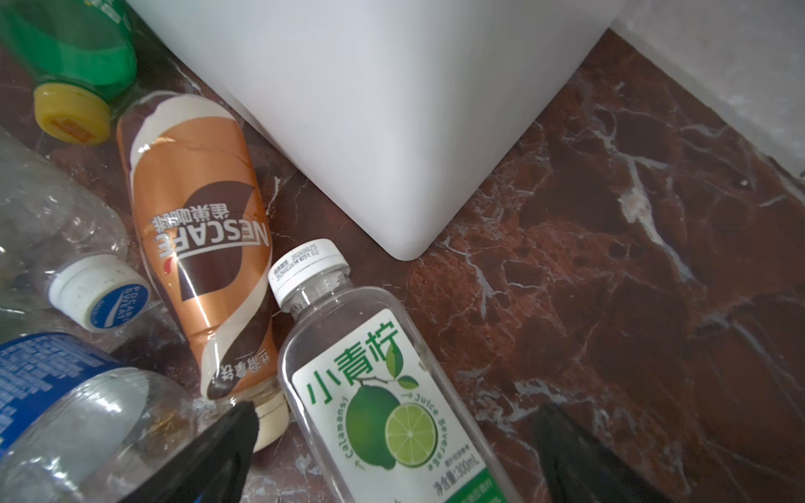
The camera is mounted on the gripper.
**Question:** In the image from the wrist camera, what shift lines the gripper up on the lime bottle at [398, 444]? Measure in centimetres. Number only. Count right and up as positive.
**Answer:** [0.4, -3.5]

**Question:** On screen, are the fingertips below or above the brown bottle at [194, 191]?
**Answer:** below

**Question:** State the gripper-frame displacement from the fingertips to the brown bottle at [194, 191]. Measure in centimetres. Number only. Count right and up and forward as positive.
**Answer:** [-8.8, 5.3, 6.6]

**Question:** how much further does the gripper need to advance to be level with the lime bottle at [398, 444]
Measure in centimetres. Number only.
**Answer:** 1.2

